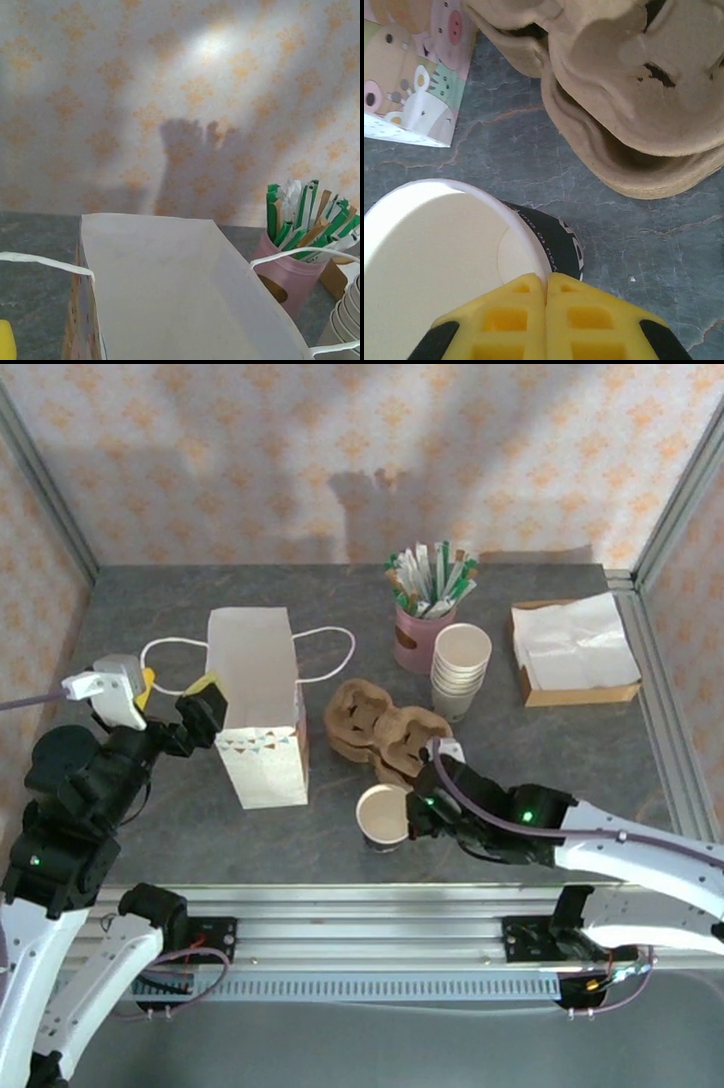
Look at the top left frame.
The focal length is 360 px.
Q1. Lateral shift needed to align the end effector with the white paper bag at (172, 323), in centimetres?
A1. Left: 2.0 centimetres

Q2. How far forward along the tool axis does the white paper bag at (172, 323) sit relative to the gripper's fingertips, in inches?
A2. 8.4 inches

